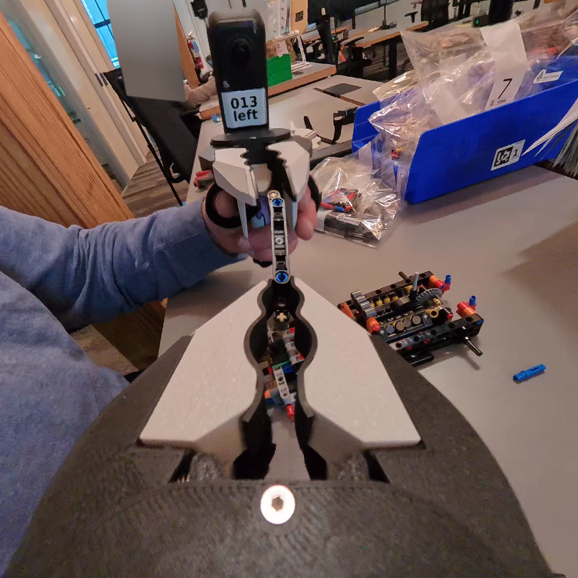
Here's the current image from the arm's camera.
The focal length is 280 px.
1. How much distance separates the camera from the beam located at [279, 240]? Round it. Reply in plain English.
The beam located at [279, 240] has a depth from the camera of 14 centimetres.
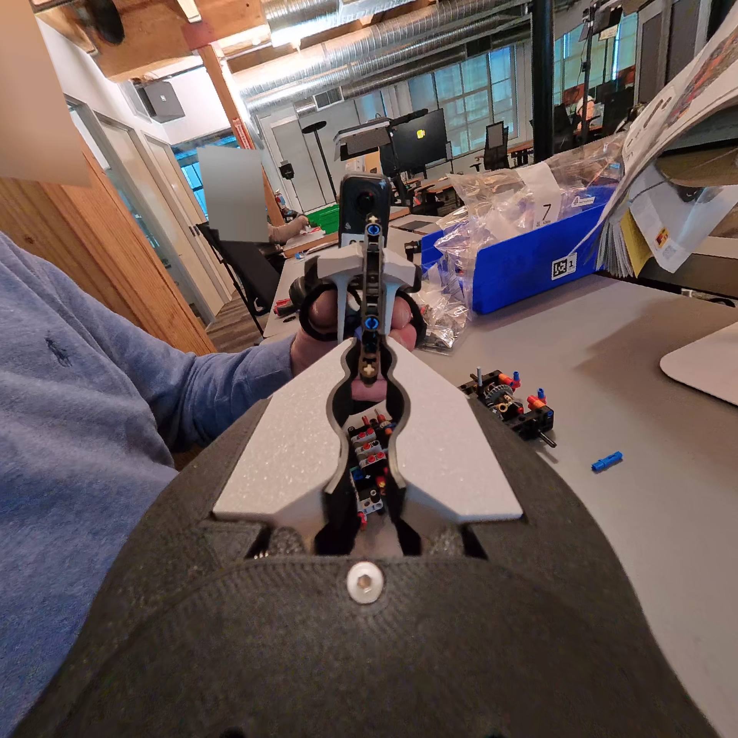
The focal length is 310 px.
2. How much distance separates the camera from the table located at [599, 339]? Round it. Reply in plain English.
The table located at [599, 339] has a depth from the camera of 35 centimetres.
